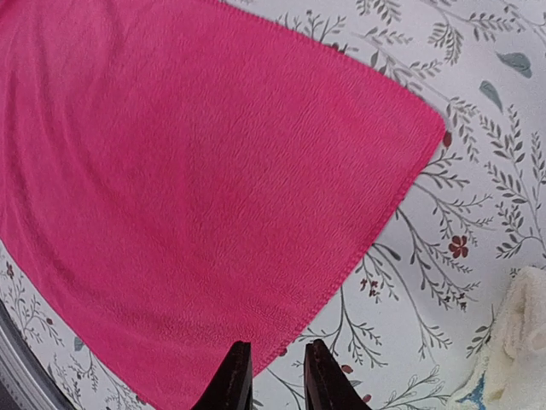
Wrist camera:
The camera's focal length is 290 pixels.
Horizontally in the image, the pink towel near (206, 166) is, relative to the cloth near (505, 358), to the left.
Vertical direction in the photo, the cloth near (505, 358) to the pink towel near (206, 166): up.
